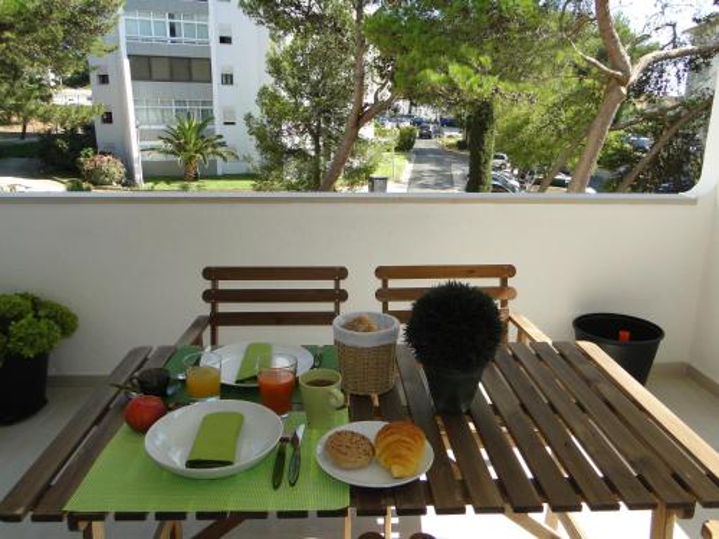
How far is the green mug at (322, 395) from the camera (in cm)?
112.6
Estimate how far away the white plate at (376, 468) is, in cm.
95.3
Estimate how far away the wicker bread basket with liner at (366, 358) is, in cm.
124.8
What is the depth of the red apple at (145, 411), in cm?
109.4
